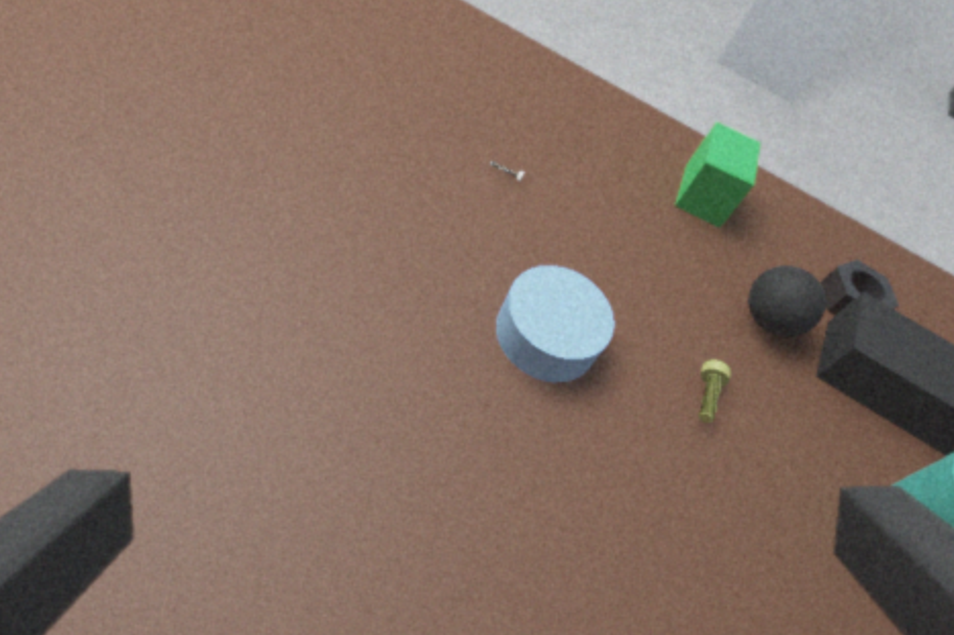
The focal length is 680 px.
- In which direction and by how much should the end effector translate sideways to align with the block at (952, 397)? Roughly is fine.
- 0.25m right
- Is the gripper going to be short of the ball at (787, 301) even after moving 0.66m in the direction it points?
- nope
- Check: the ball at (787, 301) lies to the left of the end effector?
- nope
- The bolt at (711, 388): how far in front of the fingers, along the direction the hand points? Roughly is fine.
- 0.25m
- Tell me whether the jaws would still fall short of the block at (720, 174) once pushed 0.1m along their axis.
- yep
- Along the tool's pointing axis, how far past the tip is the cap at (554, 323)? Roughly is fine.
- 0.24m
- Tell the distance of the fingers tips to the nut at (863, 280). Roughly is fine.
- 0.43m
